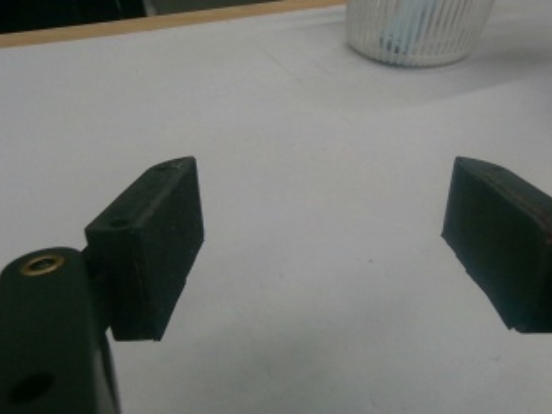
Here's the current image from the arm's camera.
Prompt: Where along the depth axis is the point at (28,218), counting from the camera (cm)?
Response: 19.1 centimetres.

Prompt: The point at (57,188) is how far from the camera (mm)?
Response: 207 millimetres.

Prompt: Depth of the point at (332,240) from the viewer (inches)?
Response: 7.1 inches.

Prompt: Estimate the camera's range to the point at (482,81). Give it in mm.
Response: 307 millimetres.

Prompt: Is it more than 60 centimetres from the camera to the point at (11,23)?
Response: Yep.

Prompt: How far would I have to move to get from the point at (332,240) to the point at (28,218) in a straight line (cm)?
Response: 14.8 centimetres.

